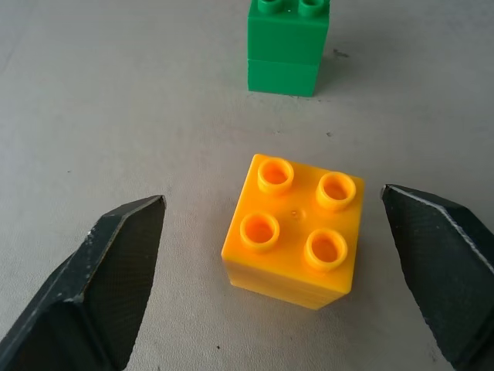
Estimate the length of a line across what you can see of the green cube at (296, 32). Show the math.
True size ≈ 3.2 cm
Edge pixels: (248, 32), (326, 32)
Apparent size = 326 - 248 = 78 px
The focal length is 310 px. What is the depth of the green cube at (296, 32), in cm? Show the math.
Depth = focal length * true size / apparent size = 310 * 3.2 / 78 = 12.7 cm
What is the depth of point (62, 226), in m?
0.122
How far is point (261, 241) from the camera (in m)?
0.085
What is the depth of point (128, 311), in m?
0.070
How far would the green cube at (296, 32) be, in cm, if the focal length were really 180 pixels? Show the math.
Depth = focal length * true size / apparent size = 180 * 3.2 / 78 = 7.4 cm
